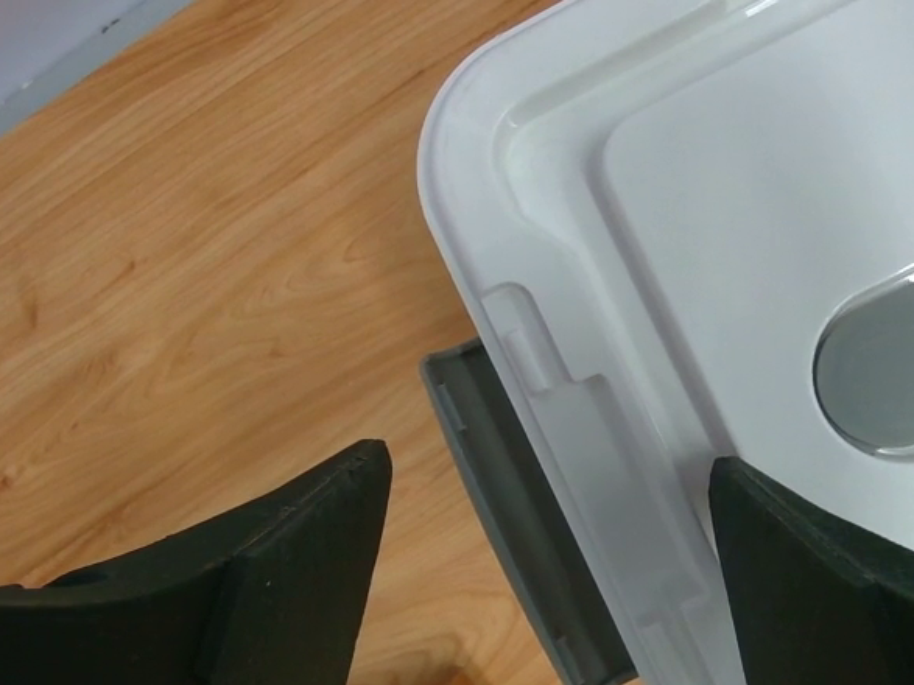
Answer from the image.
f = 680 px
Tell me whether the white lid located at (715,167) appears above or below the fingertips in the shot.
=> above
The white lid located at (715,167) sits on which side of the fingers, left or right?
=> right
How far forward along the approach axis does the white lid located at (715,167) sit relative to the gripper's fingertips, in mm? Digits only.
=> 44
